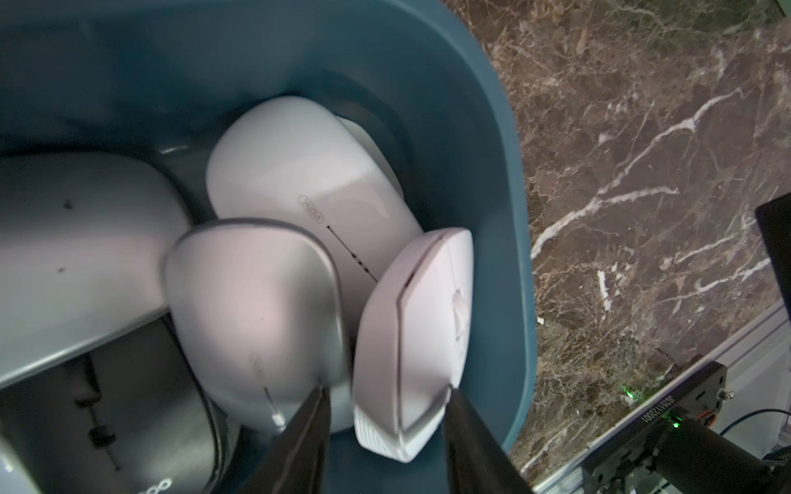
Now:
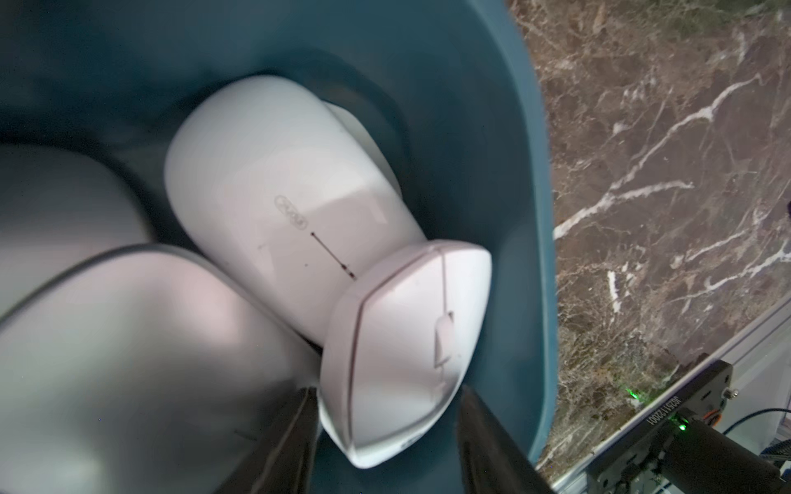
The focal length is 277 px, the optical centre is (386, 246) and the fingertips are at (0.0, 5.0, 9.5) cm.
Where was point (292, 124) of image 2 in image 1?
[312, 136]
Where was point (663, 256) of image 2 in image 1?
[651, 257]
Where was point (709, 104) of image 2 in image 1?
[691, 116]
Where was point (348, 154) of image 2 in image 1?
[357, 160]
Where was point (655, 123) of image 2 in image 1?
[639, 133]
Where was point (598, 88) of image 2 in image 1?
[583, 102]
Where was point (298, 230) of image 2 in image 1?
[317, 224]
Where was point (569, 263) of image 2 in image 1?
[559, 262]
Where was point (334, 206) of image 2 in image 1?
[346, 204]
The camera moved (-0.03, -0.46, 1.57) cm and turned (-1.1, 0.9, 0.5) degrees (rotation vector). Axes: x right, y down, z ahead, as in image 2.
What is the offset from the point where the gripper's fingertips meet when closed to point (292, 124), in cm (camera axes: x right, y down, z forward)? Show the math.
Match in image 1: (312, 136)
Lens distortion: small
With the camera's turn undone = (312, 136) rotated by (1.1, -0.9, -0.5) degrees = (306, 130)
Disparity in x = 306 - 292 = 14 px
Pixels from centre = 306 - 386 = -80 px
Depth = (focal length × move right - pixels from centre × move ahead) / disparity = (277 × (-0.03) - (-80) × 1.57) / 14 = (-8.31 - (-125.6)) / 14 = 117.29 / 14 = 8.4 cm
Right of the camera ≈ -2.8 cm
Down from the camera ≈ -3.5 cm
From the fingertips = (right, down, depth) - fingertips = (-2.8, -3.5, 8.4) - (0.0, 5.0, 9.5) = (-2.8, -8.5, -1.1) cm
Between the fingers? no
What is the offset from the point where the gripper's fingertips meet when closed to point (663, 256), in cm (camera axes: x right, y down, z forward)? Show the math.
Match in image 1: (651, 257)
Lens distortion: small
With the camera's turn undone = (651, 257) rotated by (1.1, -0.9, -0.5) degrees = (643, 249)
Disparity in x = 643 - 663 = -20 px
Pixels from centre = 643 - 386 = 257 px
Depth = (focal length × move right - pixels from centre × move ahead) / disparity = (277 × (-0.03) - 257 × 1.57) / (-20) = (-8.31 - 403.49) / (-20) = -411.8 / (-20) = 20.6 cm
Right of the camera = (x - centre x) × depth / focal length = (663 - 386) × 20.6 / 277 = 20.6 cm
Down from the camera = (y - centre y) × depth / focal length = (256 - 246) × 20.6 / 277 = 0.7 cm
From the fingertips = (right, down, depth) - fingertips = (20.6, 0.7, 20.6) - (0.0, 5.0, 9.5) = (20.6, -4.3, 11.1) cm
Between the fingers? no
